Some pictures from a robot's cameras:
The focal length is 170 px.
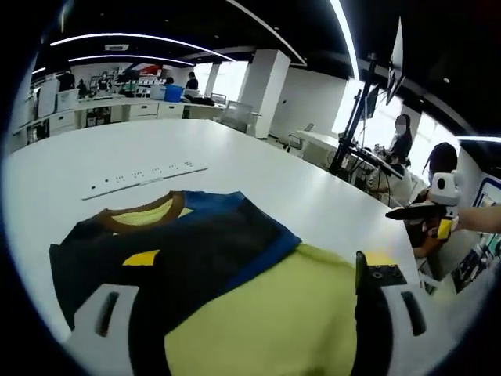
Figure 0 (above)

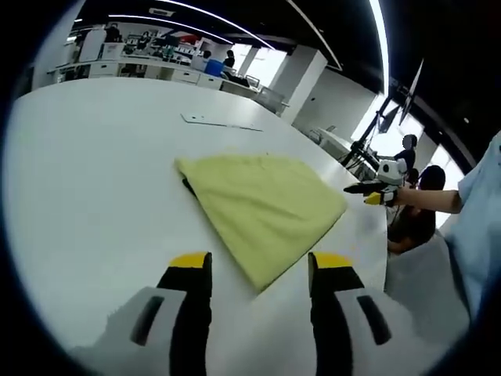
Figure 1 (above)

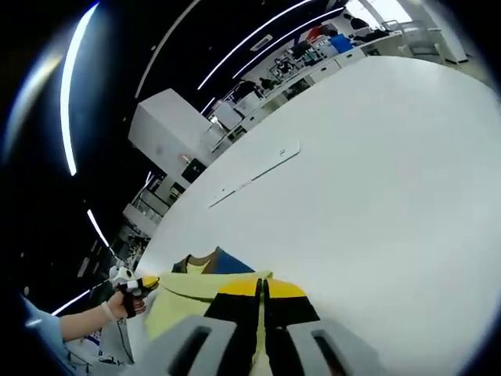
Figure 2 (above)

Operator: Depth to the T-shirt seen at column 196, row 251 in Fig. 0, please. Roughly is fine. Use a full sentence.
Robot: From where the picture was taken, the T-shirt seen at column 196, row 251 in Fig. 0 is about 17 centimetres away.
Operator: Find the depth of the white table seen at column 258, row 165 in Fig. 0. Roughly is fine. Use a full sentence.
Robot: The white table seen at column 258, row 165 in Fig. 0 is at a depth of 49 centimetres.
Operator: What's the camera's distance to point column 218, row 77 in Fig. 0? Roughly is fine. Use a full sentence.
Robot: Point column 218, row 77 in Fig. 0 appears at a camera distance of 517 centimetres.
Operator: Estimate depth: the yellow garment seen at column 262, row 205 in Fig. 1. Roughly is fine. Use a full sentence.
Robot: The distance from the camera to the yellow garment seen at column 262, row 205 in Fig. 1 is 25 centimetres.
